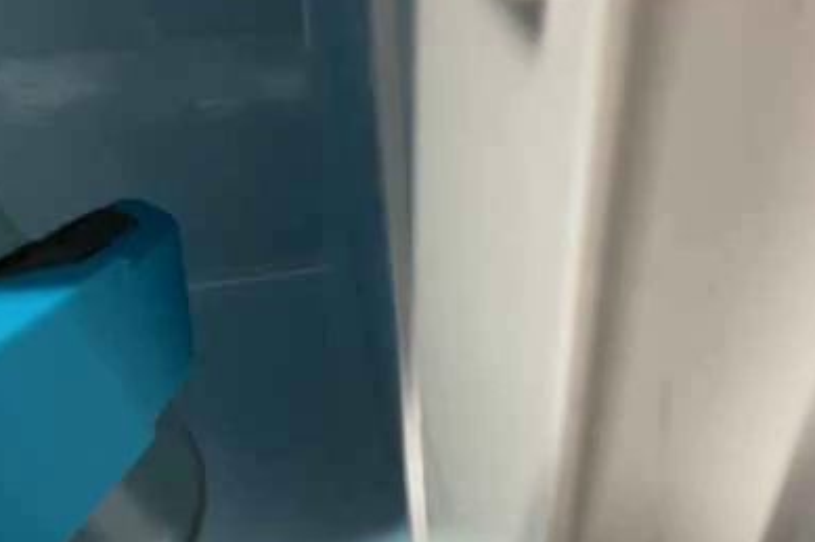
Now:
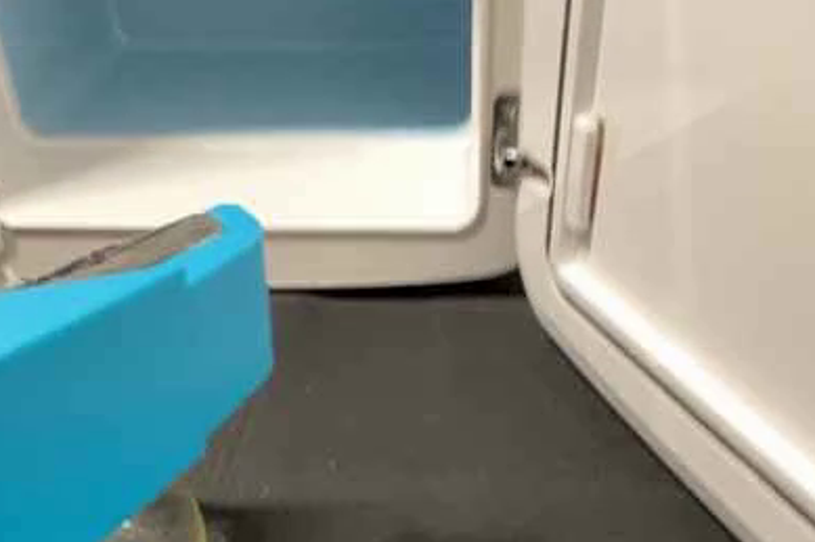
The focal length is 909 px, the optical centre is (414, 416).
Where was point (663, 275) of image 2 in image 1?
out of view
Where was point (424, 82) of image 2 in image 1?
[292, 403]
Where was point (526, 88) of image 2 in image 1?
out of view
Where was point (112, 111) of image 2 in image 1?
out of view
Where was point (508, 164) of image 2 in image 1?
out of view
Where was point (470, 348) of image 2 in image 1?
out of view
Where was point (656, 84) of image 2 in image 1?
out of view
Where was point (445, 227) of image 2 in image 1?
out of view
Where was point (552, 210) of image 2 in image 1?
out of view
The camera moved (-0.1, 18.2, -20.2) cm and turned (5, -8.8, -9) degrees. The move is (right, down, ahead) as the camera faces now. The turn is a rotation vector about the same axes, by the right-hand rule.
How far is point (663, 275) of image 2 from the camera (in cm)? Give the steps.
Same point in image 1: out of view, so can't triangulate
Depth by eye: about 26.1 cm
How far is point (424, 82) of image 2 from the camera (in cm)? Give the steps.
Same point in image 1: (292, 403)
Lens distortion: small
Without the rotation = (292, 403) rotated by (-5, 8.8, 9) degrees = (429, 474)
Disparity in y = 474 - 82 = 392 px
Pixels from centre = 474 - 416 = 58 px
Depth = (focal length * move down - pixels from centre * move ahead) / disparity = (909 * 18.2 - 58 * (-20.2)) / 392 = (16543.8 - (-1171.6)) / 392 = 17715.4 / 392 = 45.2 cm
